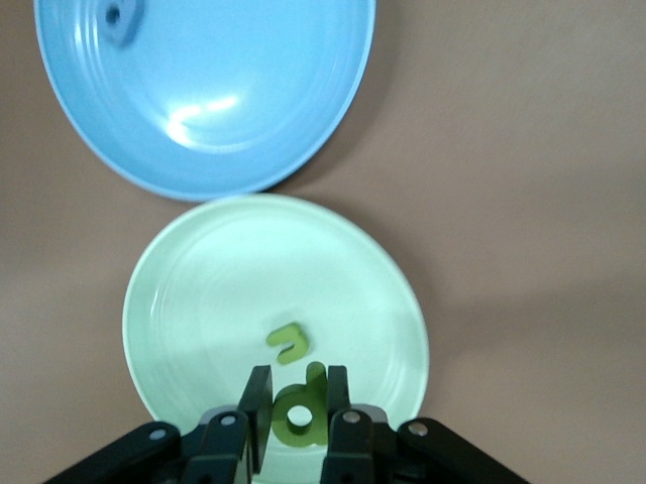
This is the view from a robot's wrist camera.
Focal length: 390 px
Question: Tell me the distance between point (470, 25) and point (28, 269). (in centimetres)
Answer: 35.9 centimetres

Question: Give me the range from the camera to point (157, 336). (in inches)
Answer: 11.2 inches

